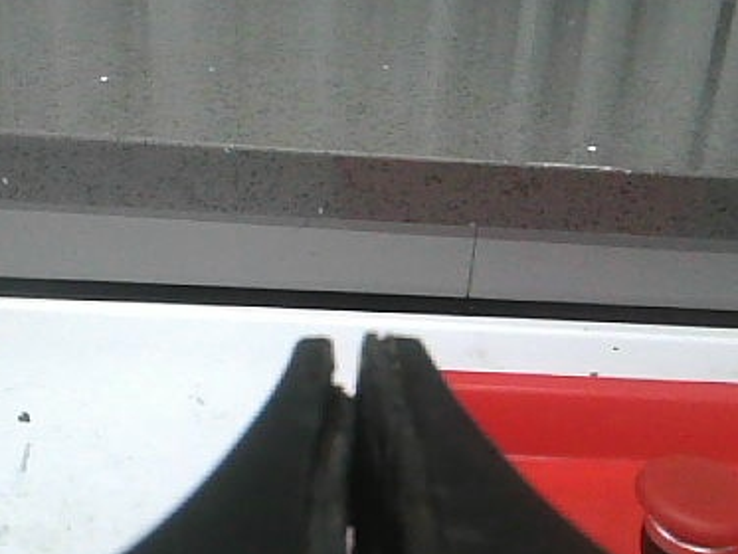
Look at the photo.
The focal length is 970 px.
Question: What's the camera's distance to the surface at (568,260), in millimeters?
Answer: approx. 560 millimeters

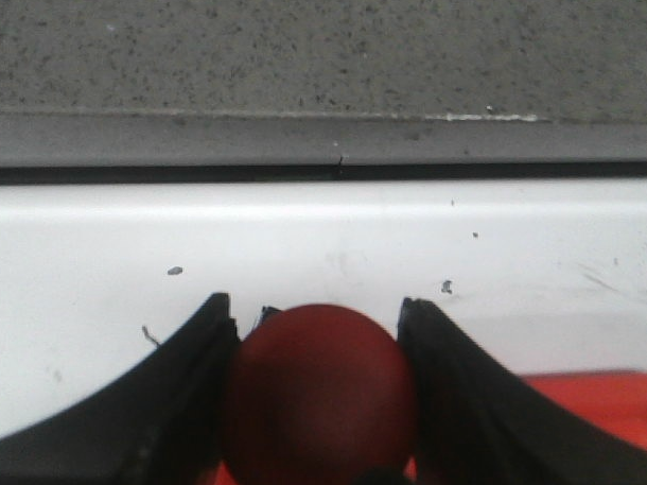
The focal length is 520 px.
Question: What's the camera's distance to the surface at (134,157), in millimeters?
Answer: approx. 245 millimeters

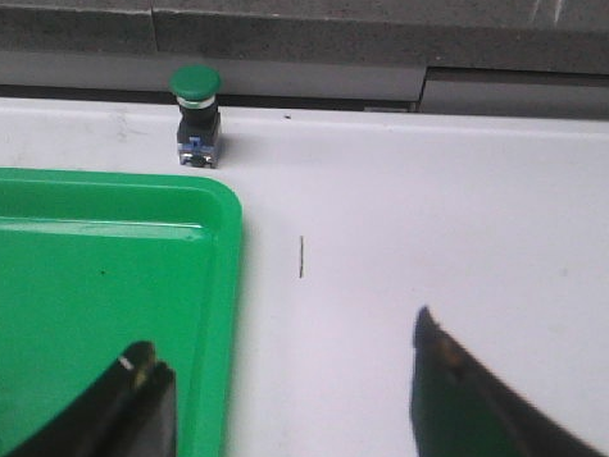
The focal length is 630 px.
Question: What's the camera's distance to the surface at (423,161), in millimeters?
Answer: approx. 528 millimeters

